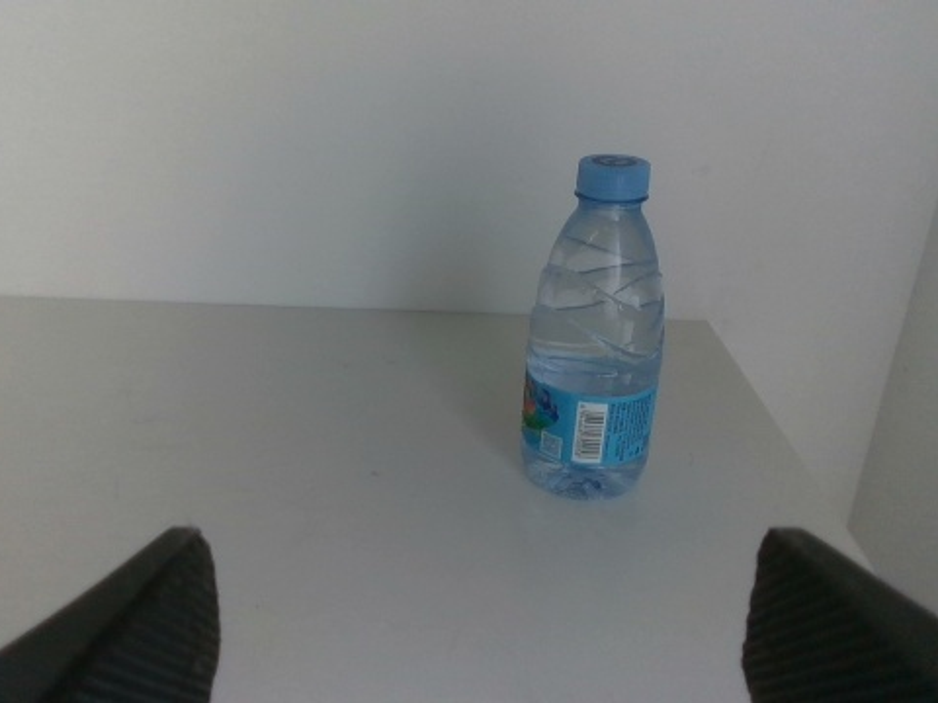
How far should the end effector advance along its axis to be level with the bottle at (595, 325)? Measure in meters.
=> About 0.286 m
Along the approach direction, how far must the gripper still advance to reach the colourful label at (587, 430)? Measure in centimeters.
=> About 28.5 cm
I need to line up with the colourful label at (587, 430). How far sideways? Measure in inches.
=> Right: 2.4 in
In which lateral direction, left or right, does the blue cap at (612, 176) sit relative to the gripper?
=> Right
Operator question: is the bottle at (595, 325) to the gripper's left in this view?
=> No
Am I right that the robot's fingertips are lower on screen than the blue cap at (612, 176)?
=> Yes
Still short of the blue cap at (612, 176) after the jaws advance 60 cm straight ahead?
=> No
